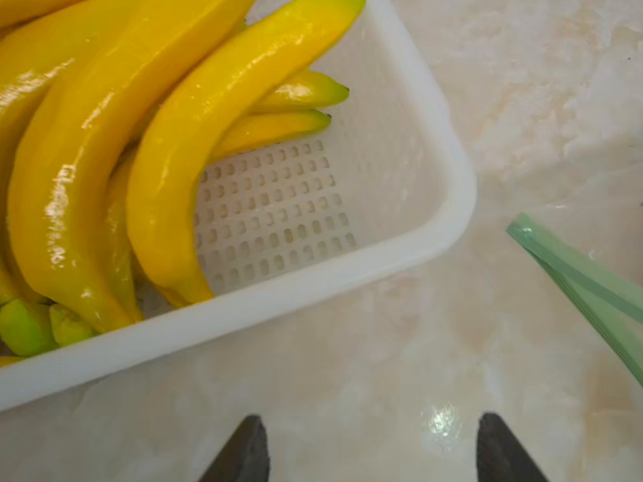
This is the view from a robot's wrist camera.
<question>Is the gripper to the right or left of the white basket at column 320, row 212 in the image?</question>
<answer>right</answer>
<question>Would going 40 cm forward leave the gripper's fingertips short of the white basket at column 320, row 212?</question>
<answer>no</answer>
